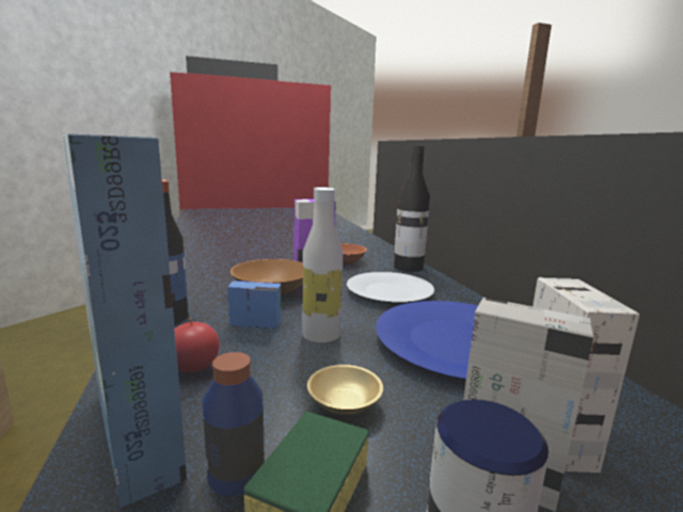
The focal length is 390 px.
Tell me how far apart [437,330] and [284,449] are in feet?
1.24

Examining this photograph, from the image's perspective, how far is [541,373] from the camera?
1.021 ft

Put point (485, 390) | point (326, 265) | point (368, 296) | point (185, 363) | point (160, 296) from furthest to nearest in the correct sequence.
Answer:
point (368, 296) > point (326, 265) > point (185, 363) > point (485, 390) > point (160, 296)

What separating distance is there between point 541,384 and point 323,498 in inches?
7.46

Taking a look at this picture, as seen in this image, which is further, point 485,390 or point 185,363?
point 185,363

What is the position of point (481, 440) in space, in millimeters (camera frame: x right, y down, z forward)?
(84, 110, 236)

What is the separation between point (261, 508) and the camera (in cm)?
29.4

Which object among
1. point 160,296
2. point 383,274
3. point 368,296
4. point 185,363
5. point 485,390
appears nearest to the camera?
point 160,296

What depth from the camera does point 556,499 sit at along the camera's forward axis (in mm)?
327

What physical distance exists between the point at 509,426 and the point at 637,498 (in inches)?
8.28

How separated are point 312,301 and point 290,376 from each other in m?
0.12

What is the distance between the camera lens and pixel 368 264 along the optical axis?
40.75 inches

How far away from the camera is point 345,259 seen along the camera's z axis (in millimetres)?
1001

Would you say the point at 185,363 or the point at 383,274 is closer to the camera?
the point at 185,363

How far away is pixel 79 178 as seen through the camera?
0.829 ft

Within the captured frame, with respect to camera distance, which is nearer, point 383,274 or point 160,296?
point 160,296

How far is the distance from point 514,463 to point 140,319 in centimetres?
26.6

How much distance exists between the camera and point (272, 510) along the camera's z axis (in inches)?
11.42

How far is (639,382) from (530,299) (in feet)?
1.04

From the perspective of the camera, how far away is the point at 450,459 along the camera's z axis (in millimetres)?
233

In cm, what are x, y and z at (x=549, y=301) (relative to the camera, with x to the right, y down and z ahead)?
(20.7, 4.5, 39.4)

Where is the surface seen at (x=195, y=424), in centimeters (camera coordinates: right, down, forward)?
(-15.5, 17.9, 41.9)

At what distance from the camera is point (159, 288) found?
0.975 feet
